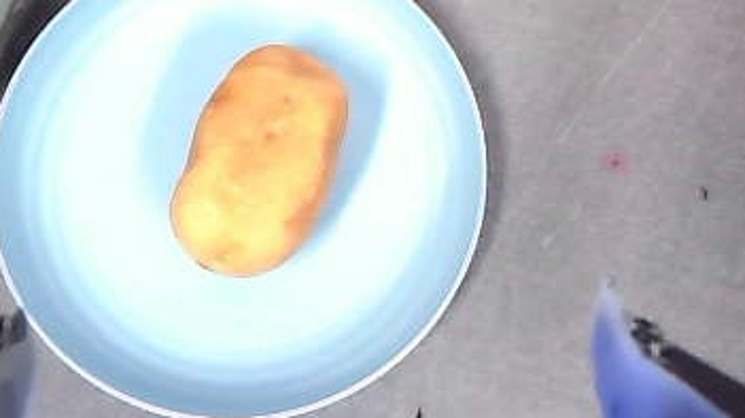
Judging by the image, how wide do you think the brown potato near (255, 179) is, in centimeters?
Looks like 5.3cm.

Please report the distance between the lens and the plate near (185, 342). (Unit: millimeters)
About 388mm.

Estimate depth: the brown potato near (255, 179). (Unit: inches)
The camera is 13.8in from the brown potato near (255, 179).

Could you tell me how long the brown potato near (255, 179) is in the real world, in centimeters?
I'd put the brown potato near (255, 179) at 9.1cm.

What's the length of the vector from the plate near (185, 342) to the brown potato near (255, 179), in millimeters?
About 83mm.

